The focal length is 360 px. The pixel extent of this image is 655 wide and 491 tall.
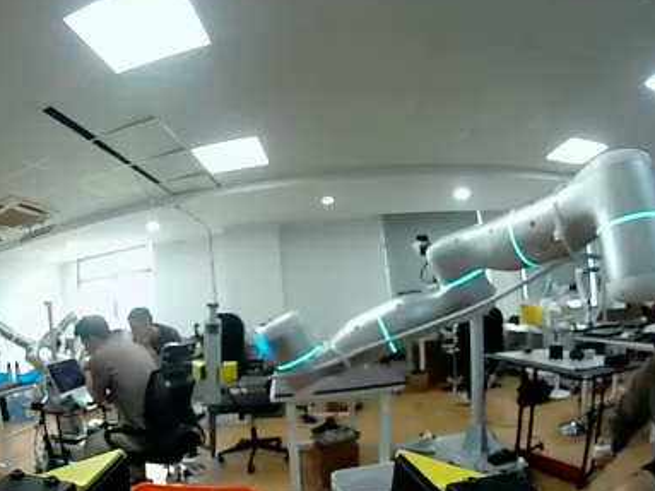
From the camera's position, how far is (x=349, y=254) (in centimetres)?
547.1

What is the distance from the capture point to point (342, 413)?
3.510 m

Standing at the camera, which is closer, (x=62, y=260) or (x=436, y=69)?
(x=436, y=69)

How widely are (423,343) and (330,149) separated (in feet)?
9.335

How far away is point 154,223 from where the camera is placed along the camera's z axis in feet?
14.267

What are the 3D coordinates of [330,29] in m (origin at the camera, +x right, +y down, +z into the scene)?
(0.080, -1.247, 1.827)

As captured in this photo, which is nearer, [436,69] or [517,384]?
[436,69]

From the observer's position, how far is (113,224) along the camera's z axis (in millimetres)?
4061

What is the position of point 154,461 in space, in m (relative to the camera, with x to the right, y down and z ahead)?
(-0.891, 1.120, 1.504)

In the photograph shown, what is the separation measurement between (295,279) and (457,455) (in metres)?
3.670

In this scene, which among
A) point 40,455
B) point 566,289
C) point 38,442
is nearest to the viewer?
point 40,455

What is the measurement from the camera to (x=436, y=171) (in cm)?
403.1

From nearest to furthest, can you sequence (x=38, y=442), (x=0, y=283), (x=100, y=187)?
1. (x=38, y=442)
2. (x=100, y=187)
3. (x=0, y=283)

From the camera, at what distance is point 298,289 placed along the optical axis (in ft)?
17.292

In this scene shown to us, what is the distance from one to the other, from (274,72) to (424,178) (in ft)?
8.114

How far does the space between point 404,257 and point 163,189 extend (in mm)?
3581

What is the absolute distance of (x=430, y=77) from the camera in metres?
2.353

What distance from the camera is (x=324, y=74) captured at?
7.431 feet

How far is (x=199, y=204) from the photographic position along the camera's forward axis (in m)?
4.094

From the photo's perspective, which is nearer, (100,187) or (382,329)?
(382,329)

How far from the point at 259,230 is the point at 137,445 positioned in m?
4.099

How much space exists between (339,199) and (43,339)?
3.731 meters

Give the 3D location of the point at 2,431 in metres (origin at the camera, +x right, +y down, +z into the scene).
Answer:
(-2.638, 1.404, 1.773)
